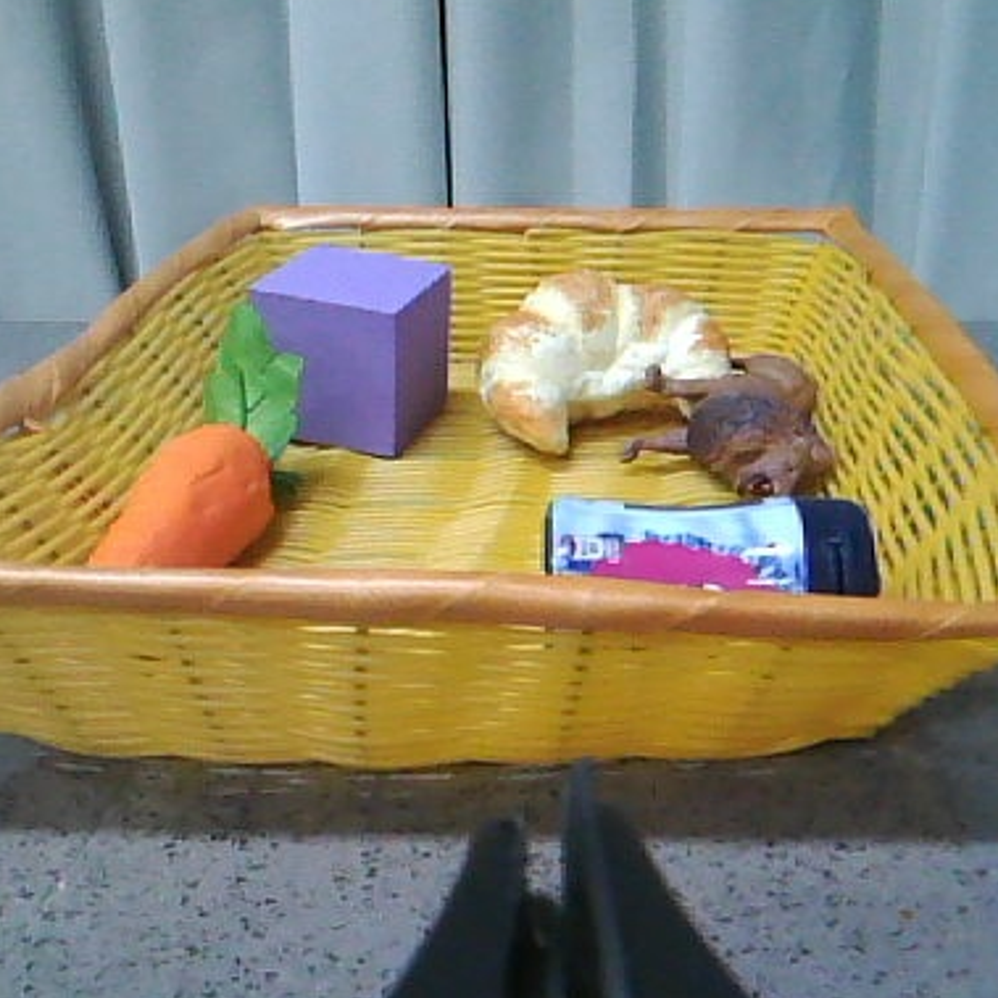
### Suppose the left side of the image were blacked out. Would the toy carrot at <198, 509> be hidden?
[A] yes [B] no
[A] yes

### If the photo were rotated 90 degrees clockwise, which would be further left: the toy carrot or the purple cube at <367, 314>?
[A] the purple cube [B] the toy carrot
[B] the toy carrot

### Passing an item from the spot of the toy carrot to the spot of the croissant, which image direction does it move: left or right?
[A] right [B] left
[A] right

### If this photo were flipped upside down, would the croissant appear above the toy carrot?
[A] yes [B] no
[B] no

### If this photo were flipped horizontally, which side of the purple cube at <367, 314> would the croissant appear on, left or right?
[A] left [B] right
[A] left

